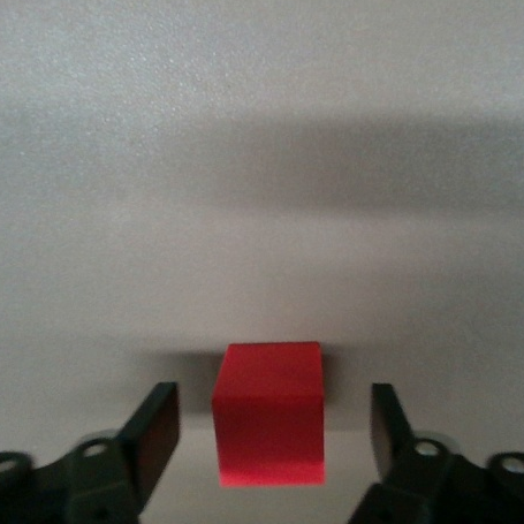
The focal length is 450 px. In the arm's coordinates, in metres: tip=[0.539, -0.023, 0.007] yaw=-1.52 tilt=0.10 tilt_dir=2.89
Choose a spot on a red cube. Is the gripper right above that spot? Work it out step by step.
Red cube: at (272, 426)
Where the gripper would land: (275, 421)
Offset right in the image ~ 0.003 m
Offset up in the image ~ 0.014 m
Image right, in the arm's axes = (cos(yaw), sin(yaw)) = (cos(-1.52), sin(-1.52)) = (0.051, -0.999)
Image up, in the arm's axes = (-sin(yaw), cos(yaw)) = (0.999, 0.051)
Move = offset right * image right + offset up * image up = 0.003 * (0.051, -0.999) + 0.014 * (0.999, 0.051) = (0.014, -0.002) m
Target = tip + move = (0.539, -0.023) + (0.014, -0.002) = (0.553, -0.025) m
Length of the move = sqrt(0.014**2 + (-0.002)**2) = 0.014 m
Lined up (within 0.02 m)? 0.014 < 0.02, so yes
